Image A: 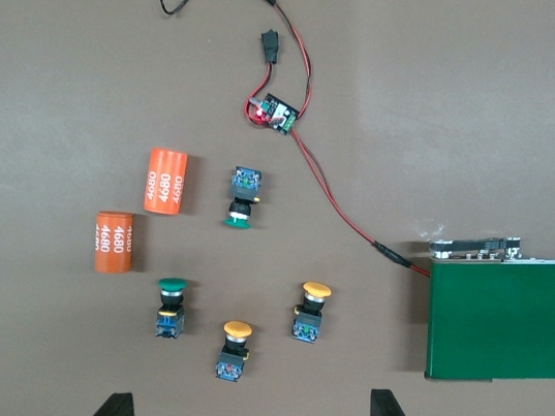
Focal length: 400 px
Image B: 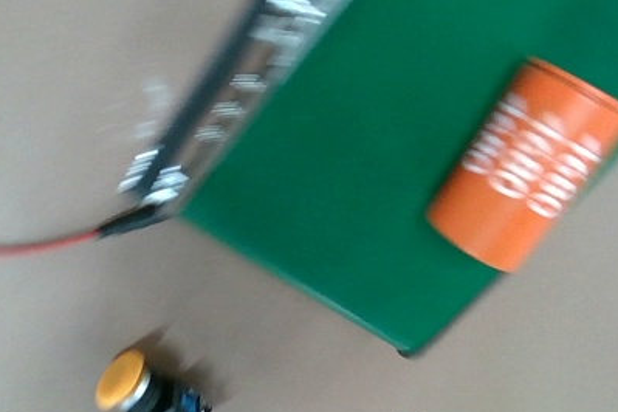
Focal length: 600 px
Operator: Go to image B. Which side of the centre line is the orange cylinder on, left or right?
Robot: right
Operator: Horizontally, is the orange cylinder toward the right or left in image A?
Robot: left
